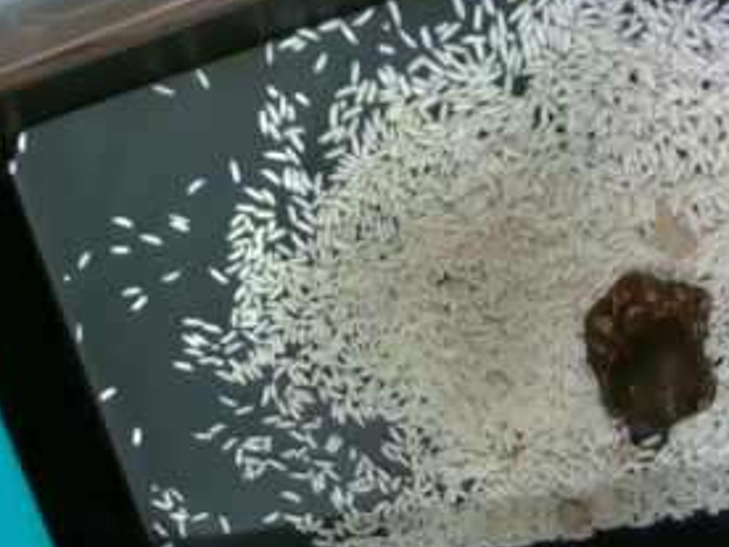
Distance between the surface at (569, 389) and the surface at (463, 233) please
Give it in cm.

About 5 cm.

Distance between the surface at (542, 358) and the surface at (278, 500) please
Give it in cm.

About 9 cm.

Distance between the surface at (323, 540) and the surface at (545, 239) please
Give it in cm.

About 12 cm.

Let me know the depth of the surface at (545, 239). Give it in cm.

About 25 cm.

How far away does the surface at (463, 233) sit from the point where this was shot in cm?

About 25 cm.

